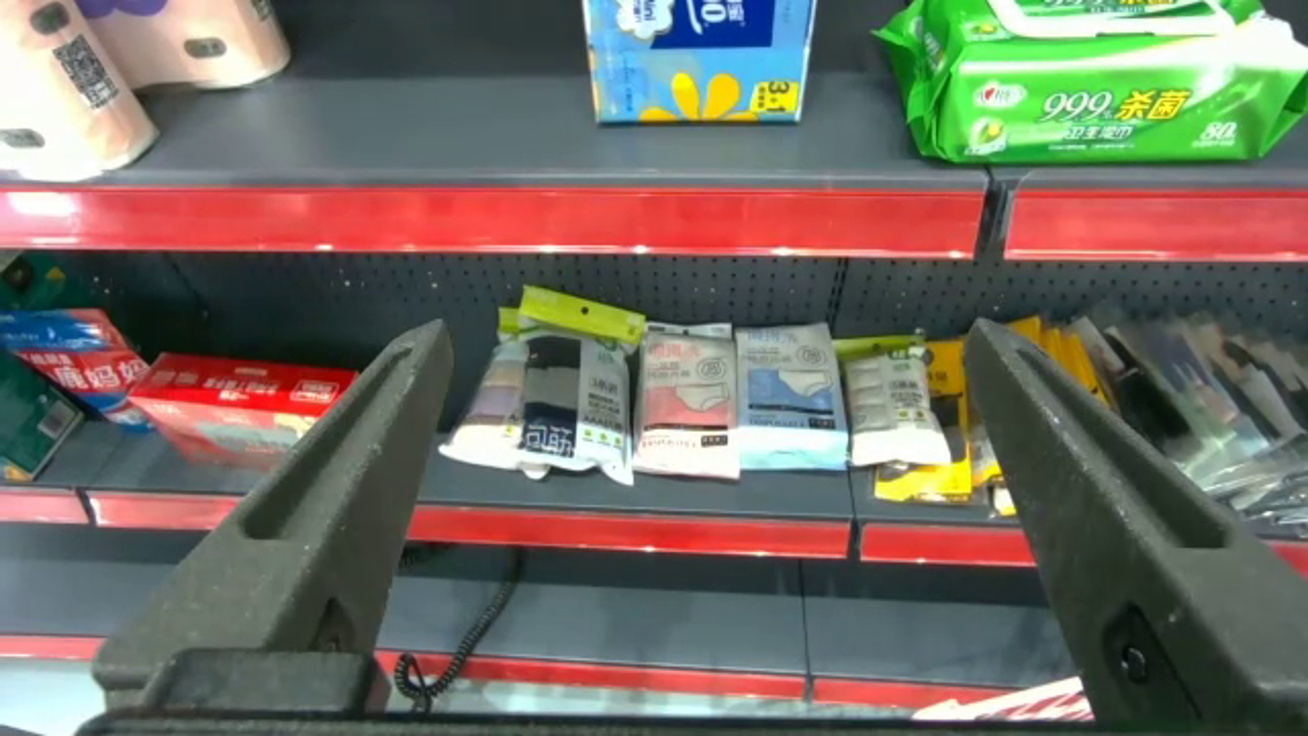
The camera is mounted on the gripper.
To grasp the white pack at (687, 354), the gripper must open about 111 millimetres.
